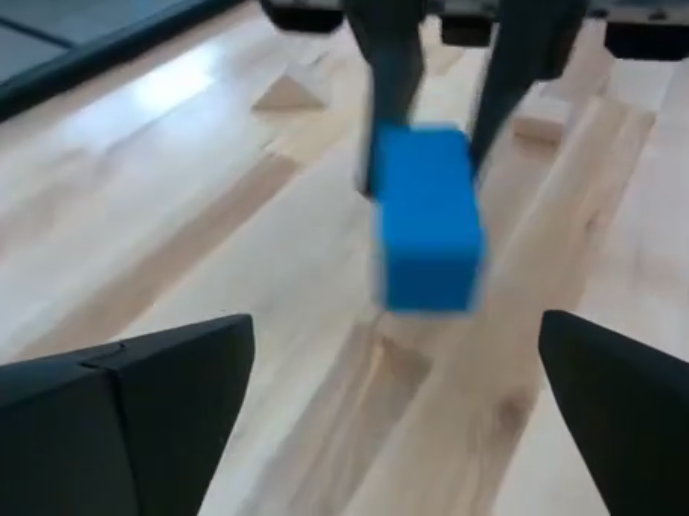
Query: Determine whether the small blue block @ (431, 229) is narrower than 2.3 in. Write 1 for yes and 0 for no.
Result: 1
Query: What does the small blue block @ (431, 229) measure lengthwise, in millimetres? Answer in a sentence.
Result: The longest measurement of the small blue block @ (431, 229) is around 61 mm.
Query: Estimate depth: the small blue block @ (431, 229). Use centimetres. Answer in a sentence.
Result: The distance between the lens and the small blue block @ (431, 229) is 13.1 cm.
